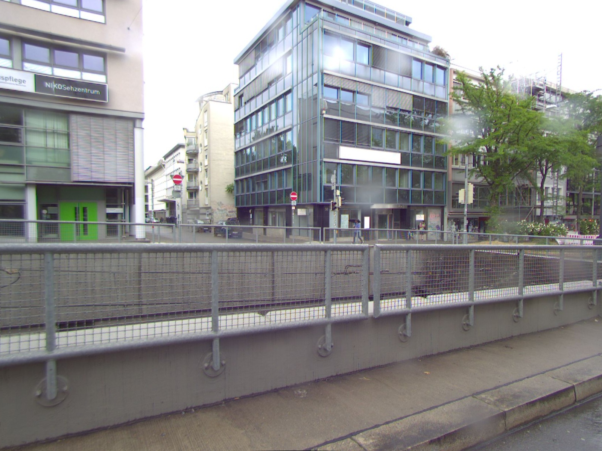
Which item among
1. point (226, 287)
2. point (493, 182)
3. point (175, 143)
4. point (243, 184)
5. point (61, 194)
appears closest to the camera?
point (226, 287)

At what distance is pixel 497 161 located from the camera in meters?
31.1

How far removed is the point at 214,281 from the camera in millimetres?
10872

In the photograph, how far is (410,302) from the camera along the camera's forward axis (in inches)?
595

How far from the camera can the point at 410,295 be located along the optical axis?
597 inches

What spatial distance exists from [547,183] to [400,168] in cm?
2448

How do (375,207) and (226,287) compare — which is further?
(375,207)

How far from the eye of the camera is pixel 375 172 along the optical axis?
37.2 metres

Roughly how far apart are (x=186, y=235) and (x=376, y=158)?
22.2 meters

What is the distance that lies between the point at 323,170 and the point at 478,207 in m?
19.0

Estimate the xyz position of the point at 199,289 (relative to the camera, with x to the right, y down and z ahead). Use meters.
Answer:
(-2.93, 1.77, 10.71)

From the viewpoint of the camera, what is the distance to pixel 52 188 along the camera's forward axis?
795 inches

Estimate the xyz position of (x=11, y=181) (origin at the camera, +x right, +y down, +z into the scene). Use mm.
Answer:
(-14251, -2063, 18162)

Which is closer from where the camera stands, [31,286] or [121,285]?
[31,286]

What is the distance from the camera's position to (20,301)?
8.54 metres

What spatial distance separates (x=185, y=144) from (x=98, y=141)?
4017cm

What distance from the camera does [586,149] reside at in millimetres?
36704

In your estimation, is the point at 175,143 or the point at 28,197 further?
the point at 175,143

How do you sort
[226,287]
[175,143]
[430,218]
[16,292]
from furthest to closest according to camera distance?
[175,143]
[430,218]
[226,287]
[16,292]

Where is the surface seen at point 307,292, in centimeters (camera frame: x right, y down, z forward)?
(23, 219, 1259)

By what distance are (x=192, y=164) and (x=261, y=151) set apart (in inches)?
1017

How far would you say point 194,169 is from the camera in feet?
196

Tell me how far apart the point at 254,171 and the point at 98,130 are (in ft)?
60.1
